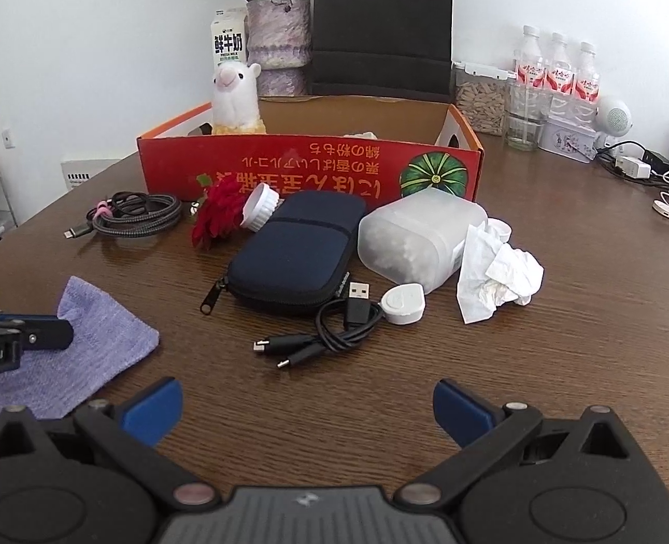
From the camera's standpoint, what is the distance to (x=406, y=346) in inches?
8.58

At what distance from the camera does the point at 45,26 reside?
795 millimetres

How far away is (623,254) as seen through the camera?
12.37 inches

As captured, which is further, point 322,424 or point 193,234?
point 193,234

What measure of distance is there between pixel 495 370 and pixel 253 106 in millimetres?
337

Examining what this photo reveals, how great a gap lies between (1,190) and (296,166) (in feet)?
5.778

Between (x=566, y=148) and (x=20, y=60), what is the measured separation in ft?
5.449

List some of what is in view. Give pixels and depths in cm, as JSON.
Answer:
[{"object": "cloth", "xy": [101, 330], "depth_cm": 21.3}]

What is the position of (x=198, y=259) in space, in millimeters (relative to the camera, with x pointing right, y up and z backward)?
(-106, 10, -288)

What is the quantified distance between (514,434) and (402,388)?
0.124 m

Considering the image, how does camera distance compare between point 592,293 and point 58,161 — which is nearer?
point 592,293

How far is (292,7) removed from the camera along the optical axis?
1.950 ft

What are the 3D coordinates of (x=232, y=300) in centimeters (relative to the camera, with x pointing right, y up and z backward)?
(-6.7, -1.8, -24.9)

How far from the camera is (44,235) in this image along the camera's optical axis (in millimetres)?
333

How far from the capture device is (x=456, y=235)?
0.806 ft

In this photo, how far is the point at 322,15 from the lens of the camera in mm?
594

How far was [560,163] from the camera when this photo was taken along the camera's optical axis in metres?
0.543

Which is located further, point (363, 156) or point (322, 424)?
point (363, 156)
